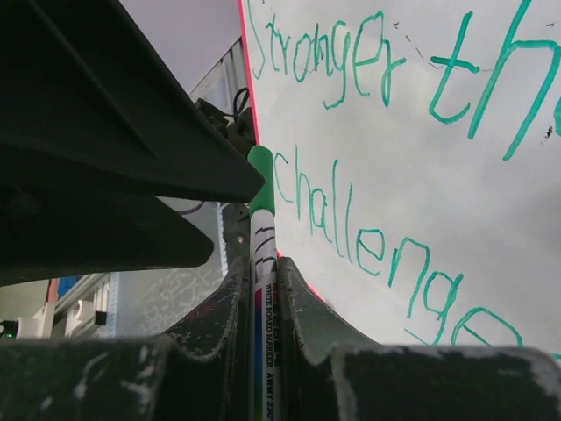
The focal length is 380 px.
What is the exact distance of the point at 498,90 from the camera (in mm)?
151

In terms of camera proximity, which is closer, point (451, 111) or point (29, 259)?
point (29, 259)

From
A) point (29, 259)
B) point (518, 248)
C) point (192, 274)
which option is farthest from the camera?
point (192, 274)

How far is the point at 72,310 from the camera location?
0.953m

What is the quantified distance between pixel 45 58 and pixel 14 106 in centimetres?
1.7

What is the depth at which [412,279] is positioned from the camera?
0.242 m

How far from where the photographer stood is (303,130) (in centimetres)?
29.8

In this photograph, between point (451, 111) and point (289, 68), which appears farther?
point (289, 68)

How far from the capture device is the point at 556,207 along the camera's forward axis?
5.77 inches

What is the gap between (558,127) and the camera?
136mm

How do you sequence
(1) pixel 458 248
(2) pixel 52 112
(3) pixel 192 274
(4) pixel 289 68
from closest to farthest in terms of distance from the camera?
(2) pixel 52 112, (1) pixel 458 248, (4) pixel 289 68, (3) pixel 192 274

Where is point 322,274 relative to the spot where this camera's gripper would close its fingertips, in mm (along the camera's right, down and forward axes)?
(44, 40, 212)

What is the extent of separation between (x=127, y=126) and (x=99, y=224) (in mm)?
52

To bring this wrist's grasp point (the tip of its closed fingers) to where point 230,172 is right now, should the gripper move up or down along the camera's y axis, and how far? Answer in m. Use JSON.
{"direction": "up", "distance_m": 0.033}

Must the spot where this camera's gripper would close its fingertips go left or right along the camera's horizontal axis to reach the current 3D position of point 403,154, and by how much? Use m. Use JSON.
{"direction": "right", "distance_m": 0.073}

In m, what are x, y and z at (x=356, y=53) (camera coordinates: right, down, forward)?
(0.043, -0.089, 0.217)

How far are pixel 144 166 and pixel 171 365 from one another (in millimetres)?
77

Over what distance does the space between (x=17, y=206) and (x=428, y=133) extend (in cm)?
17.9

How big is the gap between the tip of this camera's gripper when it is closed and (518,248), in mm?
112

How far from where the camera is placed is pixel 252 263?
0.129 m

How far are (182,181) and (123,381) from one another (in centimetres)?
7.9

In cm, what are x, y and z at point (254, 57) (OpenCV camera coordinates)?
(-2.3, -13.4, 33.1)

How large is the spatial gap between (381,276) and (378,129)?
0.356 ft

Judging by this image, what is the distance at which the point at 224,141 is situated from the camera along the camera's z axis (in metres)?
0.124

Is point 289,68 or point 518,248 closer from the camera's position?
point 518,248

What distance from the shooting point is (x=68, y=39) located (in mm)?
104

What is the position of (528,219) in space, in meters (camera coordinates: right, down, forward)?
(0.104, 0.004, 0.158)
